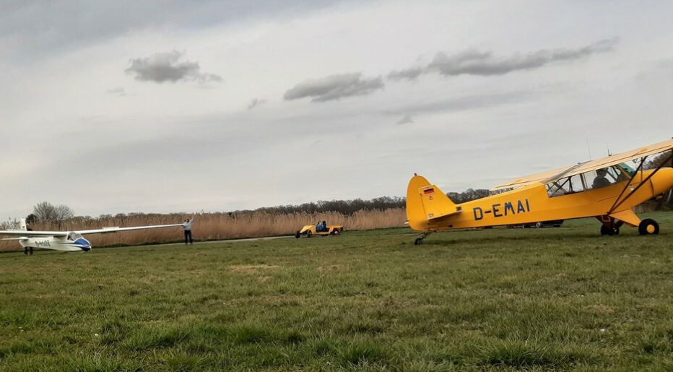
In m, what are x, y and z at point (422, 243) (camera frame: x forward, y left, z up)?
(17.19, -2.86, -1.94)

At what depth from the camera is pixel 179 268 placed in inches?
467

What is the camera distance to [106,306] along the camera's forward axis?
6477mm

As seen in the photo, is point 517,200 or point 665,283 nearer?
point 665,283

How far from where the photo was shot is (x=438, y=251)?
1353cm

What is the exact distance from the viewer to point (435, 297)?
21.0 ft

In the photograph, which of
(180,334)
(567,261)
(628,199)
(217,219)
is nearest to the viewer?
(180,334)

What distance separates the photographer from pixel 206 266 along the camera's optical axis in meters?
12.2

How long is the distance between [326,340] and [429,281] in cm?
373

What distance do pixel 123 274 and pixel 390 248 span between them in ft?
26.7

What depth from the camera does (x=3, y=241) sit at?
29.7 metres

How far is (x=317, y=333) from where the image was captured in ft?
15.4

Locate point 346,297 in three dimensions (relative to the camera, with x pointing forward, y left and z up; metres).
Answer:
(6.74, -0.13, -1.48)

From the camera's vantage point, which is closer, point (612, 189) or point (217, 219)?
point (612, 189)

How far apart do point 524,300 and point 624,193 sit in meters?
11.9

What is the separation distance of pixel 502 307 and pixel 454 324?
860 mm

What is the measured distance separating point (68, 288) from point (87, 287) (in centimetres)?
32

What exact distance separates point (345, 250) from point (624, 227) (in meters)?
11.0

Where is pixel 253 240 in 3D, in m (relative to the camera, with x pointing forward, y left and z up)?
(29.67, 4.91, -3.22)

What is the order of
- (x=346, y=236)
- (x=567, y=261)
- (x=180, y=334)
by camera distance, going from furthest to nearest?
(x=346, y=236)
(x=567, y=261)
(x=180, y=334)

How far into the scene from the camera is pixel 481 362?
3722 millimetres

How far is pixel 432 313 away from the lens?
536cm

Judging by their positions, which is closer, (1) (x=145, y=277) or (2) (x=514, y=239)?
(1) (x=145, y=277)
